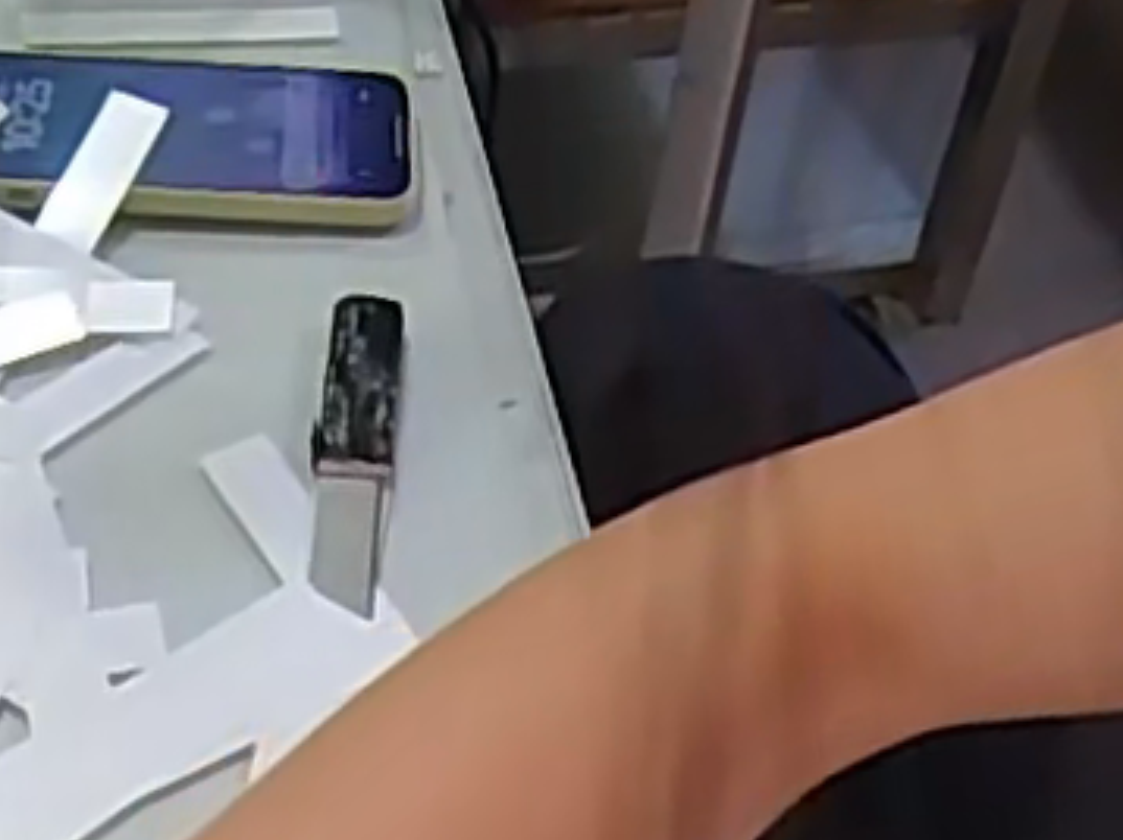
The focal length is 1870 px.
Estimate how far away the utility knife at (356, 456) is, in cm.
53.4
